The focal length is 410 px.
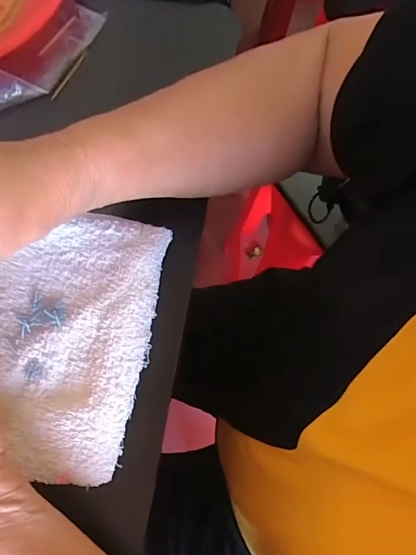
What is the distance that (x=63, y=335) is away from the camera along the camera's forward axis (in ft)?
0.89

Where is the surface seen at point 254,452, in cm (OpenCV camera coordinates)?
(3.6, 13.7, 29.9)

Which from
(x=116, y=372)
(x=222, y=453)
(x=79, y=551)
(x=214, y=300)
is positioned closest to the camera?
(x=79, y=551)

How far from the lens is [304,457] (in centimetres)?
24.7

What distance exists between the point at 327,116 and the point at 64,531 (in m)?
0.32

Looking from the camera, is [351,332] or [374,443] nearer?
[374,443]

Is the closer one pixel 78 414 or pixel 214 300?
pixel 78 414

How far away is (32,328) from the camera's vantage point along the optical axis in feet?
0.89

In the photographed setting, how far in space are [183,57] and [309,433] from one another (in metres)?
0.43

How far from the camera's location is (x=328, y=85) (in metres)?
0.32

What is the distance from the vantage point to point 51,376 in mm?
257

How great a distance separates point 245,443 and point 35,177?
243mm

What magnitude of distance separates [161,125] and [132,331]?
0.435 feet

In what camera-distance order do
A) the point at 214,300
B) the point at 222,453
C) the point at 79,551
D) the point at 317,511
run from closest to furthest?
the point at 79,551 < the point at 317,511 < the point at 222,453 < the point at 214,300

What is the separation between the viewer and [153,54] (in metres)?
0.51

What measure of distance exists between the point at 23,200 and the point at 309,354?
35.1 cm

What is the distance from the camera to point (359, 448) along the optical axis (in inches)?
8.43

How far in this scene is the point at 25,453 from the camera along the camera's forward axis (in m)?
0.23

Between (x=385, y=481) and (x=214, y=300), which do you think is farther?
(x=214, y=300)

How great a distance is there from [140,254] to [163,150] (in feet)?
0.21

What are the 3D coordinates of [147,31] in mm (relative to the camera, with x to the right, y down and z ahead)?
(-68, -238, 485)

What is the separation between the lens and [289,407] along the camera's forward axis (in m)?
0.46

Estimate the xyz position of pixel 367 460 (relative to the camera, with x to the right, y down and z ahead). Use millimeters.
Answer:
(82, 96, 206)
